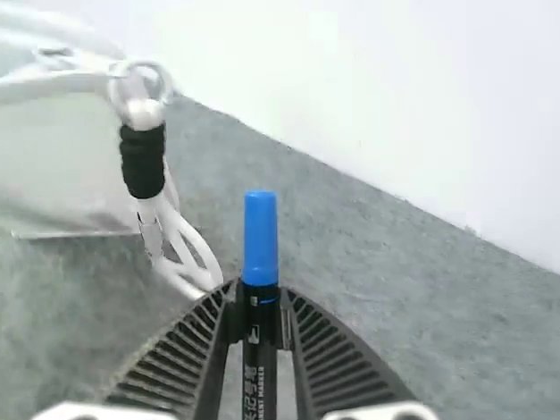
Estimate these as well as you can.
Check whether the distance from the camera to the marker @ (261, 234) exceeds 17 centimetres. Answer in JSON.
Answer: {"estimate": false}
Give the depth of pixel (204, 209) relative to the camera. In cm, please. Answer in JSON.
Answer: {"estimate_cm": 35.4}
Give me the depth of pixel (294, 120). In cm, please. Answer in JSON.
Answer: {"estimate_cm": 49.5}
